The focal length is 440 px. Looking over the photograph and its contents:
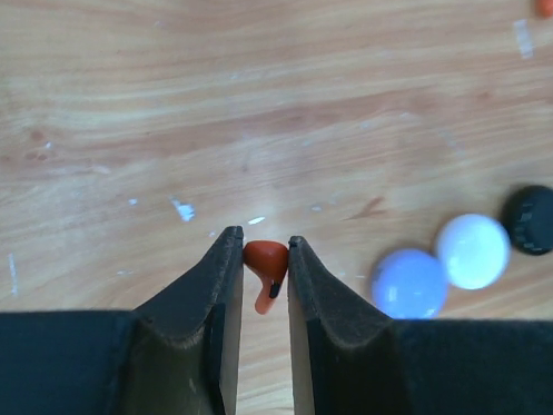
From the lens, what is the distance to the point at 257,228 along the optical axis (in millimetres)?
257

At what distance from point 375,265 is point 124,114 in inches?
7.00

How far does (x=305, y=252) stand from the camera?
12.4 centimetres

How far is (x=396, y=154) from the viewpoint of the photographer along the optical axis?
277mm

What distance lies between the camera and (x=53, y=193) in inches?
8.79

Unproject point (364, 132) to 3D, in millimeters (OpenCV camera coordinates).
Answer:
(54, -46, 268)

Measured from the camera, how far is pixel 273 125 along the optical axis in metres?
0.25

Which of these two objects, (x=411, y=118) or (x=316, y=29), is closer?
(x=316, y=29)

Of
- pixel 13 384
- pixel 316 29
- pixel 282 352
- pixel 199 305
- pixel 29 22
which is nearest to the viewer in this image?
pixel 13 384

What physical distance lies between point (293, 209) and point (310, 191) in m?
0.01

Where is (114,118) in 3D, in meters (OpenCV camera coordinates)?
(-0.086, -0.047, 0.226)

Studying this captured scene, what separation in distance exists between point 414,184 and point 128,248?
181 millimetres

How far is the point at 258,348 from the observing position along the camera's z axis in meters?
0.27

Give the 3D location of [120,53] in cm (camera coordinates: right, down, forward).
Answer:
(-8.2, -8.1, 22.3)

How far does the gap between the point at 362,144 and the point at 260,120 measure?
6.6cm

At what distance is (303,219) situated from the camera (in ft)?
0.87

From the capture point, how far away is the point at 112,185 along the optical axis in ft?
0.76

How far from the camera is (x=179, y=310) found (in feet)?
0.27

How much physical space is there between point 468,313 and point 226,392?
264mm

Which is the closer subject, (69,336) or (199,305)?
(69,336)

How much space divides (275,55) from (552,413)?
23.9 cm

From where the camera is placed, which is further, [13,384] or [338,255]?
[338,255]

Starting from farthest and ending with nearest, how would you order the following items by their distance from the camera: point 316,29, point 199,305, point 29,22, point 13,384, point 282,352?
point 282,352 > point 316,29 > point 29,22 > point 199,305 > point 13,384
